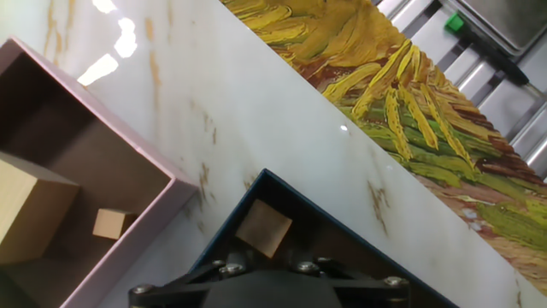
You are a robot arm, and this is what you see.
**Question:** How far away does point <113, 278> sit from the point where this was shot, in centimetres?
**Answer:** 27.4 centimetres

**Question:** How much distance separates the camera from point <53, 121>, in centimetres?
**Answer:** 31.3 centimetres

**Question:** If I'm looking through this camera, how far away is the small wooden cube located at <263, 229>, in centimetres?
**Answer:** 28.9 centimetres

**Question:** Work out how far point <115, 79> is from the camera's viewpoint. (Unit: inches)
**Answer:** 12.6 inches

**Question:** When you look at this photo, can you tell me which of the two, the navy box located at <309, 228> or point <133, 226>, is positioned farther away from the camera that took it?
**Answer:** The navy box located at <309, 228>

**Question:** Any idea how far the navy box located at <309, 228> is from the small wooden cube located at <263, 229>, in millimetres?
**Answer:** 37 millimetres

